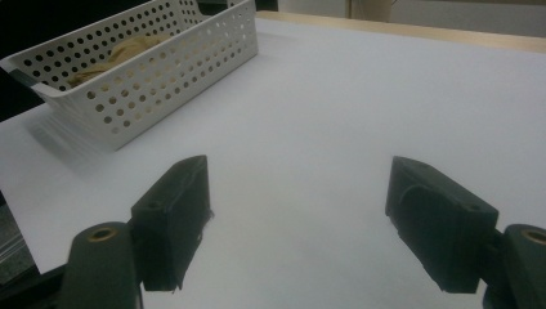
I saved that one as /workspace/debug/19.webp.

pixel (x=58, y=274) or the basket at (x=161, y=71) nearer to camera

pixel (x=58, y=274)

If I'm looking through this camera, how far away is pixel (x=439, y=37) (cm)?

43.8 cm

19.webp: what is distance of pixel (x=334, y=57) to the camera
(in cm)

40.6 cm

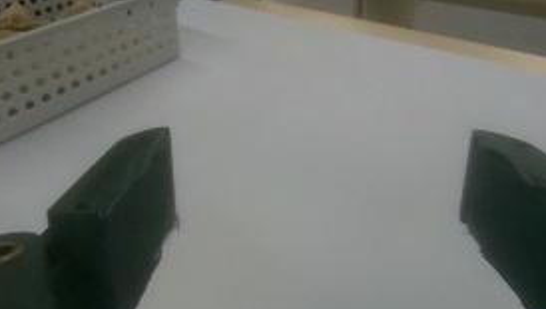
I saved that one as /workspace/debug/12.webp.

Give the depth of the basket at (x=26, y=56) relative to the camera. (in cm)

35.3 cm

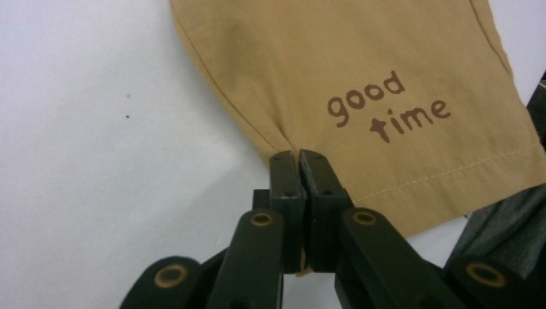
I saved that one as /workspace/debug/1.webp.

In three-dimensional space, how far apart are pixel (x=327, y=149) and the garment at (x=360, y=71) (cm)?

4.2 cm

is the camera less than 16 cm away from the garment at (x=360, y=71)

yes

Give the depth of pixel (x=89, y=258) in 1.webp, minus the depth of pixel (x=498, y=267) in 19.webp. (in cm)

4.3 cm

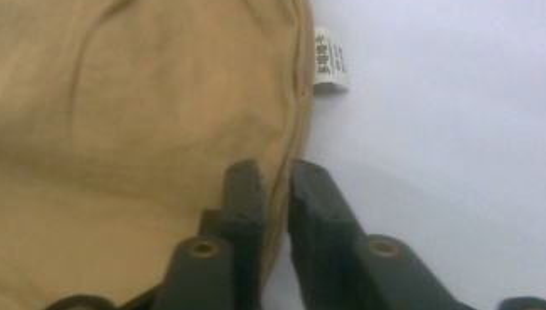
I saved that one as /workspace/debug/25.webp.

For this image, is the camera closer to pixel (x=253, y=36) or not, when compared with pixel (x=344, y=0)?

yes

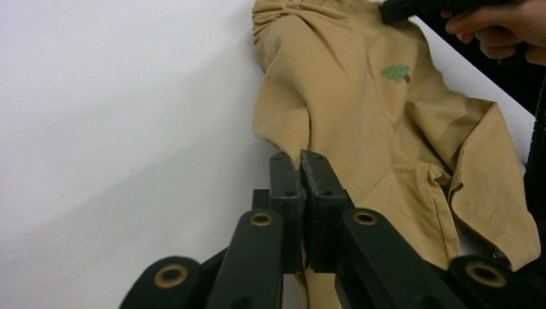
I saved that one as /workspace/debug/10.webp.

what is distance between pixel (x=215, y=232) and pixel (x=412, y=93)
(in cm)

25.0 cm

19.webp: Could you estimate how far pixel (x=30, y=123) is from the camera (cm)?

39.9 cm

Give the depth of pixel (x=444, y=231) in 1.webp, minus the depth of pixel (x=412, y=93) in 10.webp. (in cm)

-19.4 cm

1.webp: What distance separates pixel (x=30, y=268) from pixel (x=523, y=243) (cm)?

27.5 cm

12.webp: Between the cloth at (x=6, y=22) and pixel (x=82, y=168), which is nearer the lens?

pixel (x=82, y=168)

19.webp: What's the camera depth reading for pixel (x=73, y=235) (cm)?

24.2 cm

